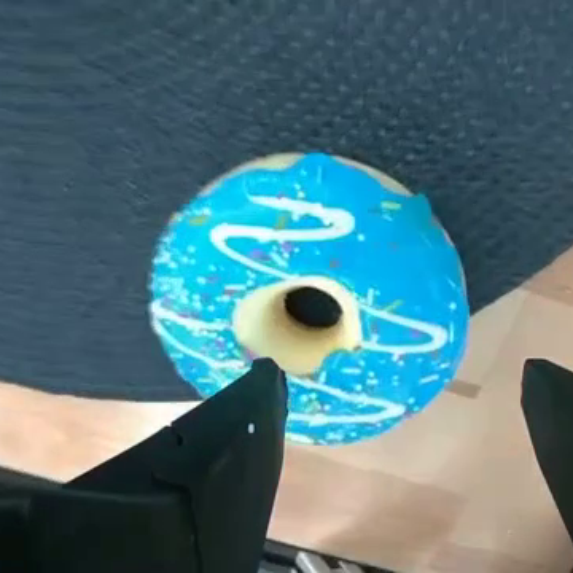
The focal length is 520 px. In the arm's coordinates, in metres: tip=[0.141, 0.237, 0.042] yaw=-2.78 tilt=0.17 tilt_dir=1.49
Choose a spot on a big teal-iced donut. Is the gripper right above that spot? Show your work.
Big teal-iced donut: pixel (307, 319)
Where the gripper would land: (406, 334)
Error right in the image ≈ -0.026 m
Error up in the image ≈ -0.005 m (as if seen from straight overhead; perspective puts the point's pixel above the landing spot)
Image right, in the arm's axes = (cos(yaw), sin(yaw)) = (cos(-2.78), sin(-2.78)) = (-0.935, -0.354)
Image up, in the arm's axes = (-sin(yaw), cos(yaw)) = (0.354, -0.935)
Move = error right × image right + error up × image up = -0.026 × (-0.935, -0.354) + (-0.005) × (0.354, -0.935) = (0.023, 0.014) m
Target = tip + move = (0.141, 0.237) + (0.023, 0.014) = (0.164, 0.251) m
Distance to move = √(0.023² + 0.014²) = 0.027 m
Lined up (within 0.02 m)? 0.027 ≥ 0.02, so no
